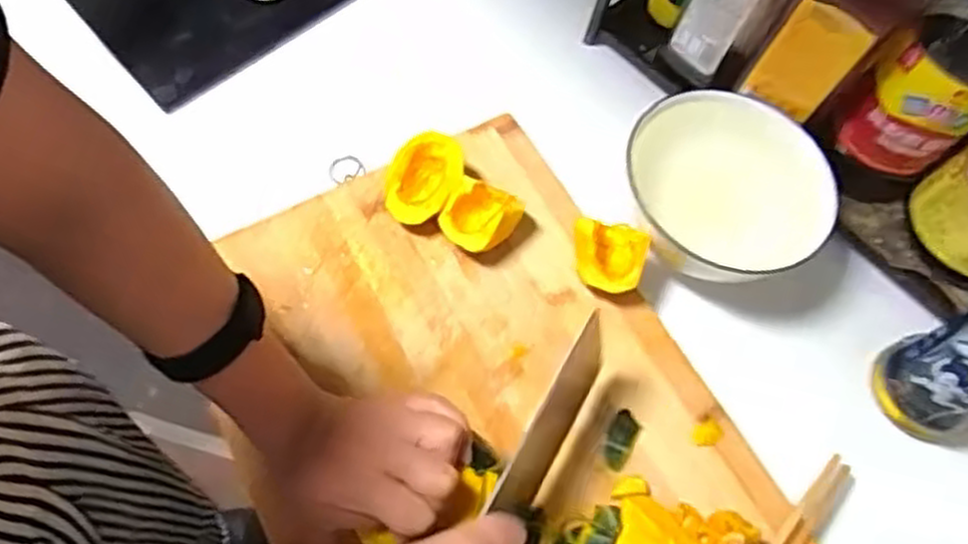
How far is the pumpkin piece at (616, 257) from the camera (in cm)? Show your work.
Edges: (612, 223), (612, 298)
Real size ≈ 5.5 cm
Apparent size = 298 − 223 = 75 px
Focal length ≈ 790 px
Distance = focal length × real size ÷ apparent size = 790 × 5.5 ÷ 75 = 57.9 cm
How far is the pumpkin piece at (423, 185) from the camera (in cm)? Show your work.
Edges: (423, 132), (423, 227)
Real size ≈ 7.2 cm
Apparent size = 227 − 132 = 95 px
Distance = focal length × real size ÷ apparent size = 790 × 7.2 ÷ 95 = 59.9 cm
